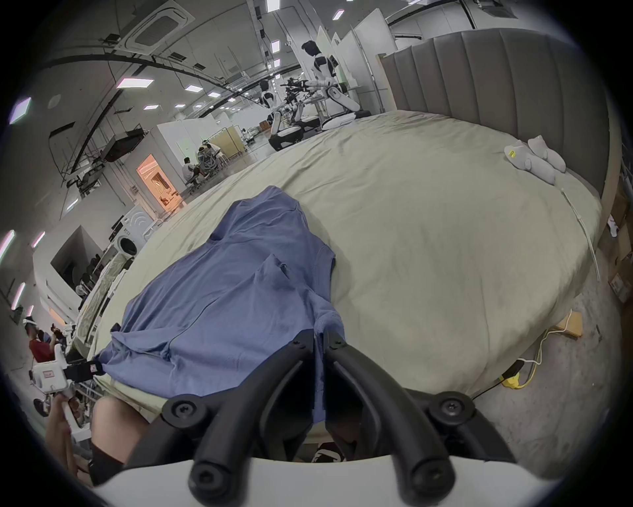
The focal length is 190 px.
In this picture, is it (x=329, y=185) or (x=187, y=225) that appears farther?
(x=187, y=225)

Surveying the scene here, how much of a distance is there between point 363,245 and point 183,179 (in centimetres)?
808.2

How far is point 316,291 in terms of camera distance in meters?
0.174

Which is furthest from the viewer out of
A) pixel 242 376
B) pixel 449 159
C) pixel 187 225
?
pixel 187 225

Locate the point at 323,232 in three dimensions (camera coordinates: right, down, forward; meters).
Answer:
(0.011, -0.030, 0.266)

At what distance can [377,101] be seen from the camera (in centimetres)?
252.2

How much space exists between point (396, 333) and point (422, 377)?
4.3 centimetres

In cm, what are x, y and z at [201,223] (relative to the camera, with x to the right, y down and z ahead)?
(-38.5, -10.0, 54.8)

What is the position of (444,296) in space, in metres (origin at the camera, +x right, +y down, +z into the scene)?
(0.114, 0.038, 0.140)

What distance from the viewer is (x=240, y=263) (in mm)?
239

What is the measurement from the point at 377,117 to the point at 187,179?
673.7 cm

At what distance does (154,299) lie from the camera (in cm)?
30.8

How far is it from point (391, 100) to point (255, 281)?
3.385 m

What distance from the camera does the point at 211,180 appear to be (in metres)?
5.370

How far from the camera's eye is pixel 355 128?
72.3 cm

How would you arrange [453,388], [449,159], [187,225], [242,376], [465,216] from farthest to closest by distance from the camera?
[187,225]
[449,159]
[465,216]
[242,376]
[453,388]

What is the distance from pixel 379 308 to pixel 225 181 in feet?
3.585

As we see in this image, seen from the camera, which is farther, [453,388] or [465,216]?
[465,216]

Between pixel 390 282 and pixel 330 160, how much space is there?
419 millimetres

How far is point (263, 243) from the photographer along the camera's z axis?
267 millimetres

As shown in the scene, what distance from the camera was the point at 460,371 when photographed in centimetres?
9.4

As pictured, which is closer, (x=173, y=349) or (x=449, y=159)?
(x=173, y=349)

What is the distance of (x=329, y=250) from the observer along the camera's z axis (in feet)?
0.681
